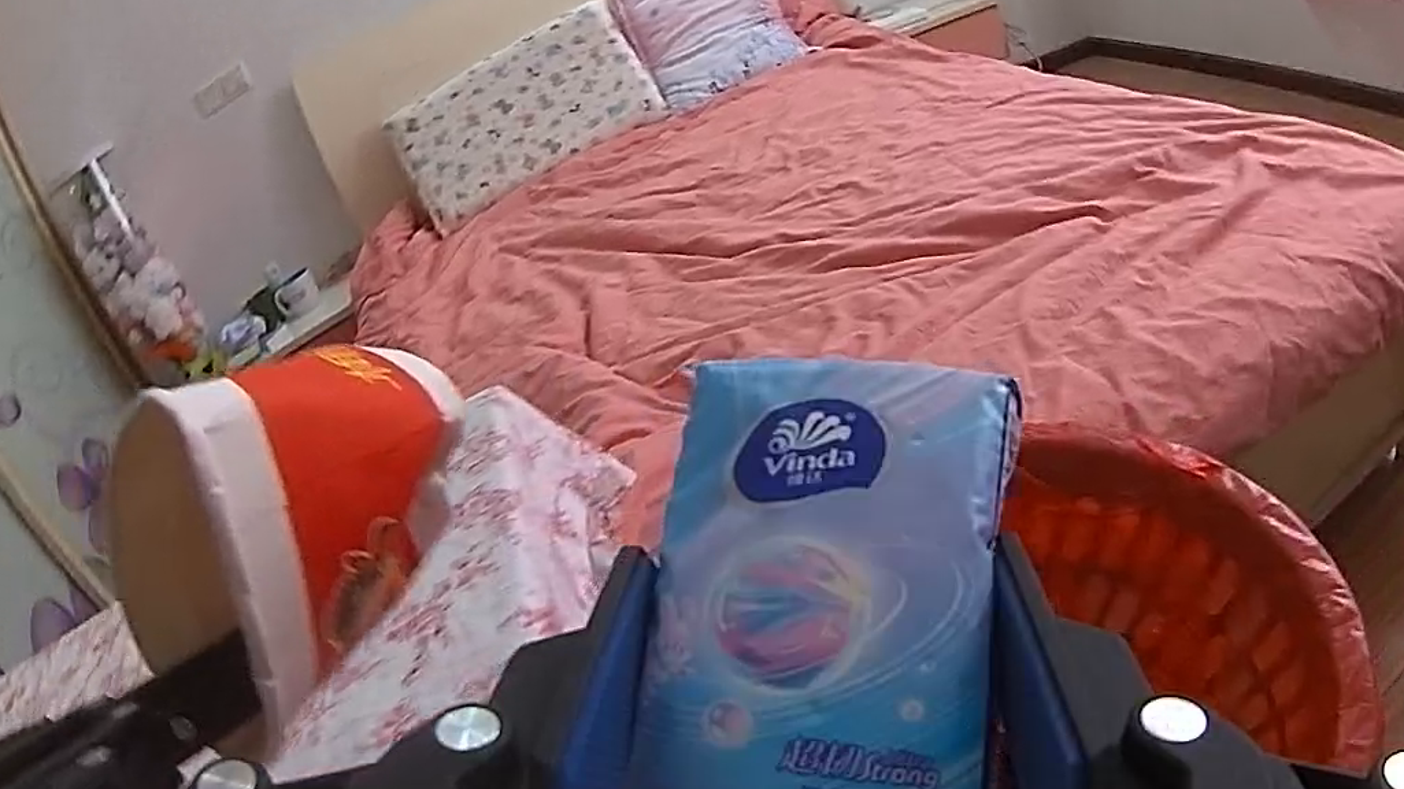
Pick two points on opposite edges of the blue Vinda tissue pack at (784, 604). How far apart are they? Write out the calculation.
Real size ≈ 4.5 cm
Edge pixels: (655, 588), (991, 631)
Size in pixels = sqrt((991 - 655)^2 + (631 - 588)^2) = 339 px
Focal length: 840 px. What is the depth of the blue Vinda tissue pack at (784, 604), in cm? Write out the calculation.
Depth = focal length * real size / size in pixels = 840 * 4.5 / 339 = 11.2 cm
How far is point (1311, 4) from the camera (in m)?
2.055
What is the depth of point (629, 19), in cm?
210.9
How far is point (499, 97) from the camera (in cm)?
196.8
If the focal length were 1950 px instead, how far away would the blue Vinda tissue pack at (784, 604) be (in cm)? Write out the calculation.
Depth = focal length * real size / size in pixels = 1950 * 4.5 / 339 = 25.9 cm
